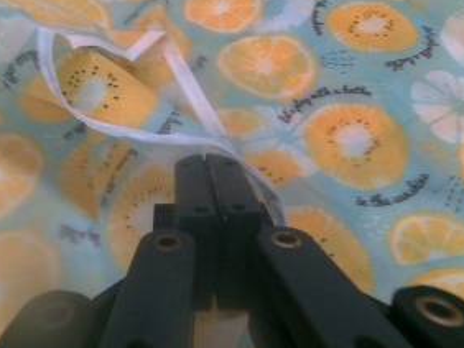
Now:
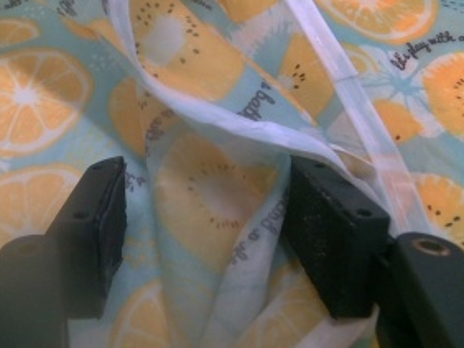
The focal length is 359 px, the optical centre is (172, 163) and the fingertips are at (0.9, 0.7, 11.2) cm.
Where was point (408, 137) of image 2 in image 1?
[289, 177]
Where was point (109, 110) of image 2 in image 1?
[58, 180]
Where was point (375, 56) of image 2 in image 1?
[266, 114]
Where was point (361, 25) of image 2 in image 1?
[256, 88]
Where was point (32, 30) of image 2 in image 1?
out of view
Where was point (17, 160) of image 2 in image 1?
out of view
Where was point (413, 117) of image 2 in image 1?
[293, 161]
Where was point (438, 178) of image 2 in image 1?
[311, 208]
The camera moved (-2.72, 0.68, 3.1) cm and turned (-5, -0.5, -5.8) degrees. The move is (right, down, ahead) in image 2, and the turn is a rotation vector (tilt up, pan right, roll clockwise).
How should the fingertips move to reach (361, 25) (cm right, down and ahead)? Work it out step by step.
Same point in image 1: (256, 88)
Lens distortion: small
With the camera's turn undone = (256, 88) rotated by (5, 0.5, 5.8) degrees = (270, 64)
Disparity in x = 270 - 361 = -91 px
Pixels from centre = 270 - 172 = 98 px
Depth = (focal length * move right - pixels from centre * move ahead) / disparity = (359 * (-2.72) - 98 * 3.1) / (-91) = (-976.48 - 303.8) / (-91) = -1280.28 / (-91) = 14.1 cm
Right of the camera = (x - centre x) * depth / focal length = (361 - 172) * 14.1 / 359 = 7.4 cm
Down from the camera = (y - centre y) * depth / focal length = (25 - 163) * 14.1 / 359 = -5.4 cm
From the fingertips = (right, down, depth) - fingertips = (7.4, -5.4, 14.1) - (0.9, 0.7, 11.2) = (6.5, -6.1, 2.9) cm
Would closing now pinch that exact spot? no
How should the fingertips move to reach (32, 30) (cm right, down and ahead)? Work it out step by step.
Same point in image 1: out of view, so can't triangulate
Depth ~ 17.0 cm
Right of the camera = (x - centre x) * depth / focal length = (32 - 172) * 17.0 / 359 = -6.6 cm
Down from the camera = (y - centre y) * depth / focal length = (30 - 163) * 17.0 / 359 = -6.3 cm
From the fingertips = (right, down, depth) - fingertips = (-6.6, -6.3, 17.0) - (0.9, 0.7, 11.2) = (-7.5, -7.0, 5.8) cm
Would closing now pinch that exact spot? no
